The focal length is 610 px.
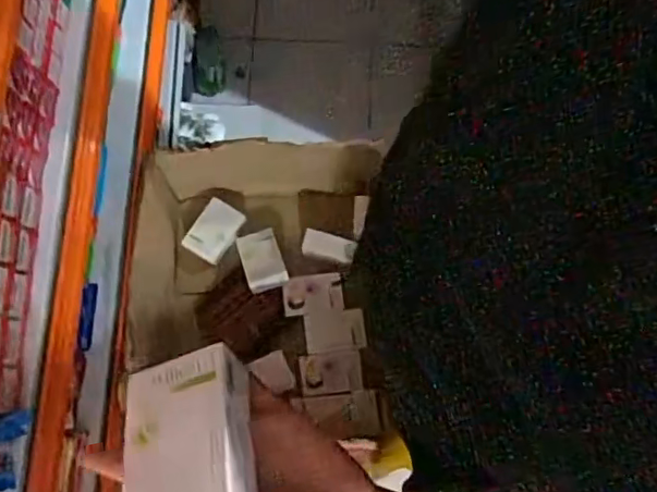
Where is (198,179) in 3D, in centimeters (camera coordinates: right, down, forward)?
(-21.1, -10.9, 99.1)

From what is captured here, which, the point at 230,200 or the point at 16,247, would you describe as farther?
the point at 230,200

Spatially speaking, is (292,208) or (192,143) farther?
(192,143)

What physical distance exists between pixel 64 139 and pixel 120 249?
0.715 feet

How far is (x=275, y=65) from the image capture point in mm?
1360

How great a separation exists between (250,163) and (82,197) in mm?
300

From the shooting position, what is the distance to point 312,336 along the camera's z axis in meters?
0.947

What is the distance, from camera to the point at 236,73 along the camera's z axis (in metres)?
1.360

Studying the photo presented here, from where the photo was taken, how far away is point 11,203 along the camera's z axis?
58.5 cm

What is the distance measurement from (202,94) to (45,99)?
789mm

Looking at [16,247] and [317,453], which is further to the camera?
[16,247]

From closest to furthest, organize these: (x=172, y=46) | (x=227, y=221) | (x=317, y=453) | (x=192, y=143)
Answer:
1. (x=317, y=453)
2. (x=227, y=221)
3. (x=172, y=46)
4. (x=192, y=143)

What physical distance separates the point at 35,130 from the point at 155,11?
0.427 m

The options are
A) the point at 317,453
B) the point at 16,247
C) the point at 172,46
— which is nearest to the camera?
the point at 317,453

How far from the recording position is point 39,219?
2.146 feet

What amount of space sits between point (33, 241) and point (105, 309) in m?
0.245

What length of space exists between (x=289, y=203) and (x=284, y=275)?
5.79 inches

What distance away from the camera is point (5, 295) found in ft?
1.876

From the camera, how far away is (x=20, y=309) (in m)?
0.595

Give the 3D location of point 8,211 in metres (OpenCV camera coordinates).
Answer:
(-0.305, -0.033, 0.580)

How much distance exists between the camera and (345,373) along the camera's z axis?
923 mm

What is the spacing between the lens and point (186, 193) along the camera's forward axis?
3.323ft

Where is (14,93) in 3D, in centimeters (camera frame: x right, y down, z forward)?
(-30.4, -14.8, 58.9)
